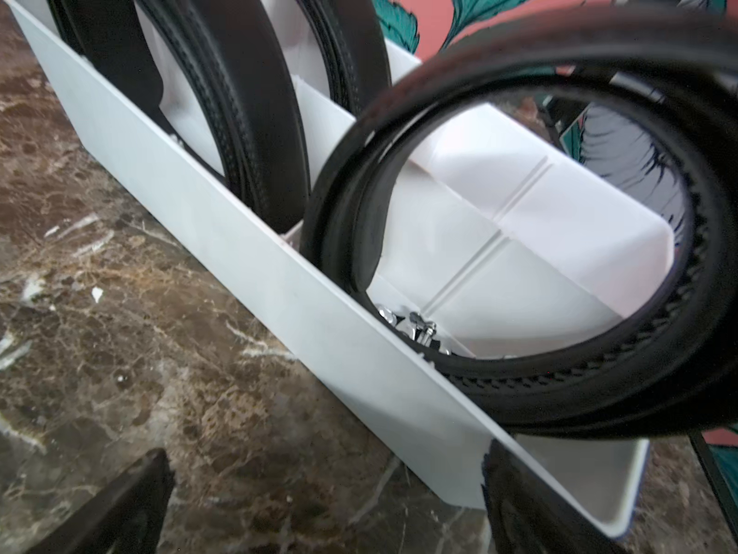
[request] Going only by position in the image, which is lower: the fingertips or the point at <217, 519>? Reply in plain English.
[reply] In the image, the point at <217, 519> appears lower than the fingertips.
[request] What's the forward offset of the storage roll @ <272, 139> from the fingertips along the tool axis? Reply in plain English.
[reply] 7.9 centimeters from the fingertips.
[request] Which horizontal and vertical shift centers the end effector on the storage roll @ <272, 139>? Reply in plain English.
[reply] Move the gripper 2.3 centimeters left and 8.0 centimeters up.
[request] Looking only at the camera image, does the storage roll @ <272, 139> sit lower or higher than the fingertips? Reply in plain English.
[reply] In the camera image, the storage roll @ <272, 139> appears higher than the fingertips.
